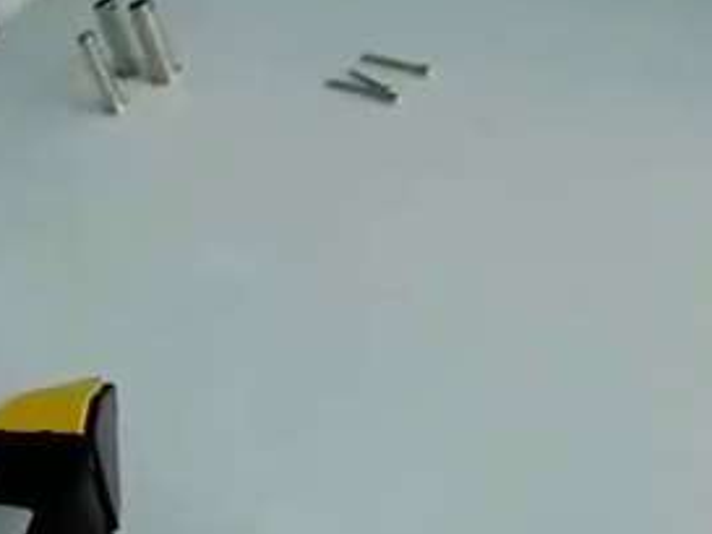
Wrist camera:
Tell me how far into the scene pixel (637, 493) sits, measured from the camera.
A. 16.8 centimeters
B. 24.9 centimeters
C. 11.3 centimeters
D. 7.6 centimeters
A. 16.8 centimeters
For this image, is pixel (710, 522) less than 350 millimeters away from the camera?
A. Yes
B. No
A. Yes
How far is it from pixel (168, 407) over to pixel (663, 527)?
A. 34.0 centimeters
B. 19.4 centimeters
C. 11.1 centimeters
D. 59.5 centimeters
B. 19.4 centimeters
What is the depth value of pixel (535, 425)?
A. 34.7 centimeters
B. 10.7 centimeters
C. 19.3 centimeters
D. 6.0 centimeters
C. 19.3 centimeters
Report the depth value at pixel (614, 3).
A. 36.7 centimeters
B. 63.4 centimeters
A. 36.7 centimeters
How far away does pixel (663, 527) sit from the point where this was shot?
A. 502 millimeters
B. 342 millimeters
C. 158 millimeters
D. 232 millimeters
C. 158 millimeters
